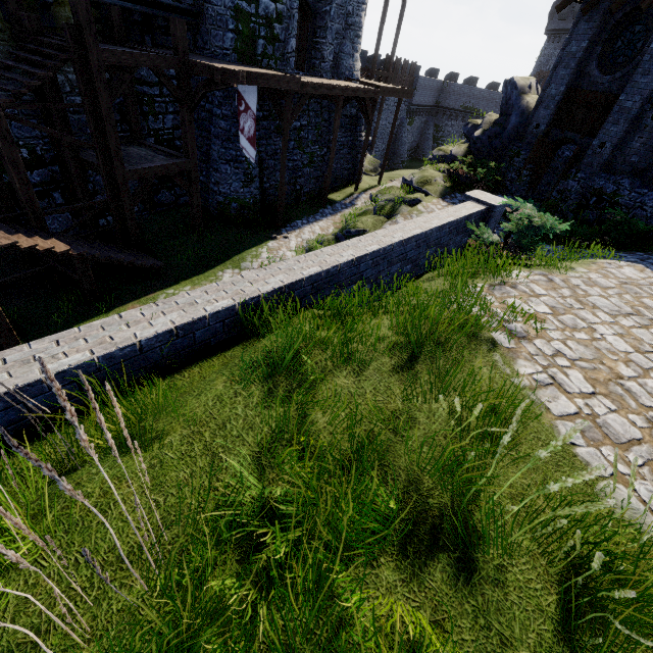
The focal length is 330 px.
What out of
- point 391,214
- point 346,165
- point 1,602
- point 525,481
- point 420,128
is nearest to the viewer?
point 1,602

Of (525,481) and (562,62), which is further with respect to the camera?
(562,62)

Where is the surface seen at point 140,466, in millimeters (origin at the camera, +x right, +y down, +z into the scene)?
(-1303, 982, 2285)

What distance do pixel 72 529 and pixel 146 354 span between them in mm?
1697

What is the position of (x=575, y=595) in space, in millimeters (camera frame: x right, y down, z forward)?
(1558, 1679, 2039)

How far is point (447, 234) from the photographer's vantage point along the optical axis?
25.5 feet

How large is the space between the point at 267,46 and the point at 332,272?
15.3 meters

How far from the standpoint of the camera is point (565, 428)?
123 inches

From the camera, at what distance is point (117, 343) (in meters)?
3.12

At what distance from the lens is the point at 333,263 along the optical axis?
501 cm

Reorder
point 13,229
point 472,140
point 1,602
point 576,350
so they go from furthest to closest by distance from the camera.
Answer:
point 472,140, point 13,229, point 576,350, point 1,602

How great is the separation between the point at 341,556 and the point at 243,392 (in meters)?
1.46

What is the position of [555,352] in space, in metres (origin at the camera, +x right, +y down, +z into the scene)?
(2.83, 0.32, 4.04)

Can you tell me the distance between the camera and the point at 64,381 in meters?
2.87

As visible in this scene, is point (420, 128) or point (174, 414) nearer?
point (174, 414)

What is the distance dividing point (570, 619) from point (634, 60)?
18091 millimetres

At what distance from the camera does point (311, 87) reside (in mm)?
13898

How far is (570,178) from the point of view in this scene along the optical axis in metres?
13.8

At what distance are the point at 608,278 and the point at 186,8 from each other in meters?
17.4

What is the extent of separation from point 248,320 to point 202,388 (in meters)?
1.41

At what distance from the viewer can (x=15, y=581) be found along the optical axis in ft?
5.71

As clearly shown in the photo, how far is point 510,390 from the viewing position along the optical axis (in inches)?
134

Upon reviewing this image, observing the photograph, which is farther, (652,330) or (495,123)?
(495,123)
